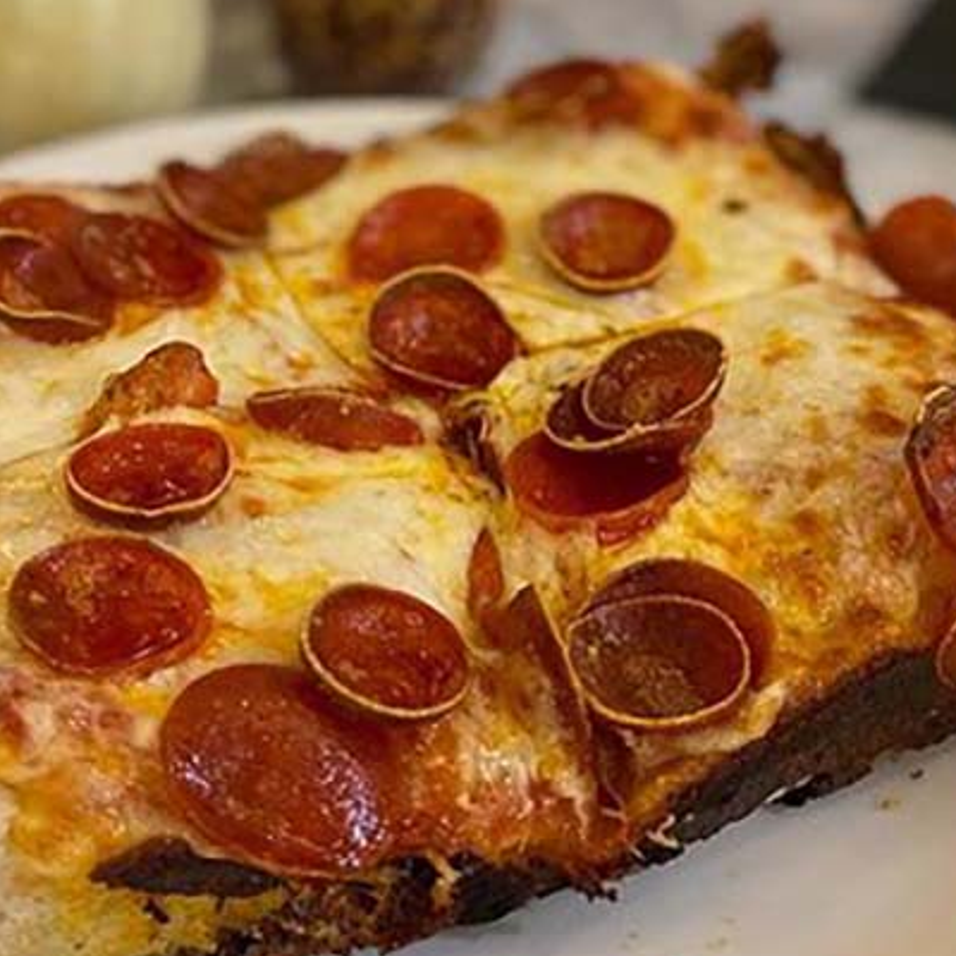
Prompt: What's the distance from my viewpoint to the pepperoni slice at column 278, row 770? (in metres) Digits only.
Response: 0.501

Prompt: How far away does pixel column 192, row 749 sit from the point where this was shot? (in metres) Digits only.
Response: 0.500

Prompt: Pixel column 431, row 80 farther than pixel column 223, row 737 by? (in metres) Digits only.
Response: 0.317

